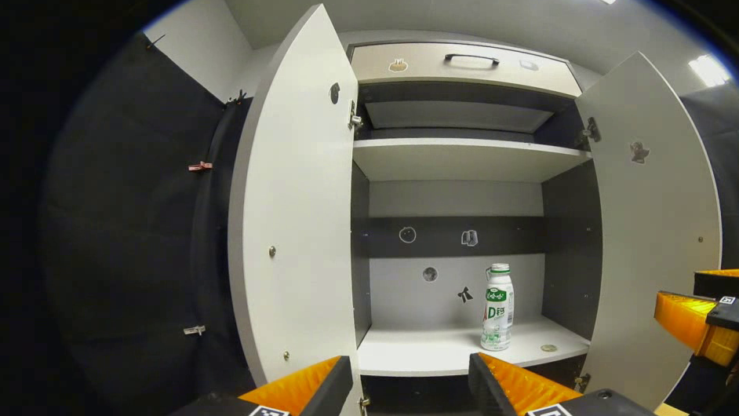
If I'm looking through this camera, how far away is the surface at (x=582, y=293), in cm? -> 37.4 cm or so.
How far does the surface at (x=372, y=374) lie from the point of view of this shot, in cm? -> Close to 34.9 cm.
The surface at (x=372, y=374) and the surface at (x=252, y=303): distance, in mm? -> Roughly 330 mm.
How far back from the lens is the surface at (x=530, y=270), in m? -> 0.599 m, roughly.
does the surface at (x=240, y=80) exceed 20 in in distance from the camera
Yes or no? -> Yes.
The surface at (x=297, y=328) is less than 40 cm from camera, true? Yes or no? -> Yes.
